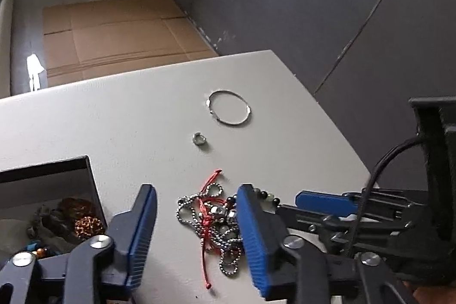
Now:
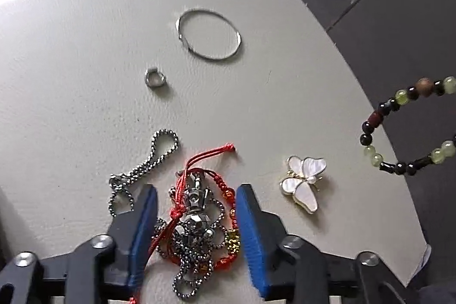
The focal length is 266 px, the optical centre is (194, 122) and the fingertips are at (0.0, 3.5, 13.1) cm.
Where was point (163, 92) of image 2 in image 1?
[205, 147]
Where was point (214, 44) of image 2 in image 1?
[233, 114]
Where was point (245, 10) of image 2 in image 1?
[251, 86]
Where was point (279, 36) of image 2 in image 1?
[277, 103]
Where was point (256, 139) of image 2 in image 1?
[271, 177]
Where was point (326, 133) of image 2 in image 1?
[320, 171]
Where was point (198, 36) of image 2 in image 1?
[222, 110]
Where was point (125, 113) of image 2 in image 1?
[183, 162]
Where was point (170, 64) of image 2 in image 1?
[205, 129]
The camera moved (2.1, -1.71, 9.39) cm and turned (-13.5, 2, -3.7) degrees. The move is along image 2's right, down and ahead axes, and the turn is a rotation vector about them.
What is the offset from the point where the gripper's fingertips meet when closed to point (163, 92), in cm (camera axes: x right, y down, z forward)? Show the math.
In image 1: (205, 147)
Lens distortion: small
With the camera's turn undone = (205, 147) rotated by (13.5, -2, 3.7) degrees = (196, 84)
Parallax in x = 196 − 163 = 33 px
Pixels from centre = 196 − 194 = 2 px
Depth = (focal length × move right − pixels from centre × move ahead) ÷ parallax = (266 × 2.1 − 2 × 9.39) ÷ 33 = (558.6 − 18.78) ÷ 33 = 539.82 ÷ 33 = 16.4 cm
Right of the camera = (x − centre x) × depth ÷ focal length = (163 − 194) × 16.4 ÷ 266 = -1.9 cm
Down from the camera = (y − centre y) × depth ÷ focal length = (92 − 122) × 16.4 ÷ 266 = -1.8 cm
Offset = (right, down, depth) − fingertips = (-1.9, -1.8, 16.4) − (0.0, 3.5, 13.1) = (-1.9, -5.3, 3.3) cm
Between the fingers? no
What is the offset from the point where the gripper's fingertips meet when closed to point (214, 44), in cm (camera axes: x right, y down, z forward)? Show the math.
In image 1: (233, 114)
Lens distortion: small
With the camera's turn undone = (233, 114) rotated by (13.5, -2, 3.7) degrees = (227, 52)
Parallax in x = 227 − 214 = 13 px
Pixels from centre = 227 − 194 = 33 px
Depth = (focal length × move right − pixels from centre × move ahead) ÷ parallax = (266 × 2.1 − 33 × 9.39) ÷ 13 = (558.6 − 309.87) ÷ 13 = 248.73 ÷ 13 = 19.1 cm
Right of the camera ≈ 1.5 cm
Down from the camera ≈ -5.8 cm
Offset = (right, down, depth) − fingertips = (1.5, -5.8, 19.1) − (0.0, 3.5, 13.1) = (1.5, -9.3, 6.0) cm
Between the fingers? no
